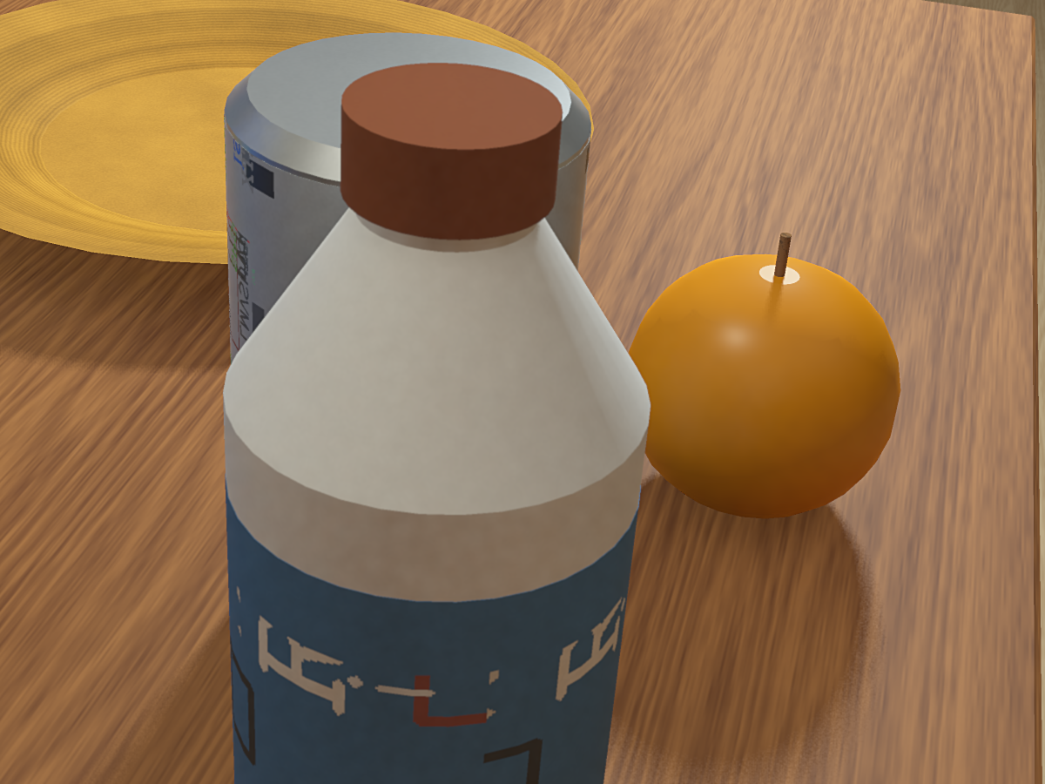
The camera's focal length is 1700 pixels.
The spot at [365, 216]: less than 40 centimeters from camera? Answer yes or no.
Yes
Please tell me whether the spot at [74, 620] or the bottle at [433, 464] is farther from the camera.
The spot at [74, 620] is farther.
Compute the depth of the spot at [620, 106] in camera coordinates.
The depth is 62.5 centimeters.
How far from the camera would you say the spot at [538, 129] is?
It's about 22.5 centimeters away.
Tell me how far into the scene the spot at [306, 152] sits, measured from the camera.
Somewhere near 28.4 centimeters.
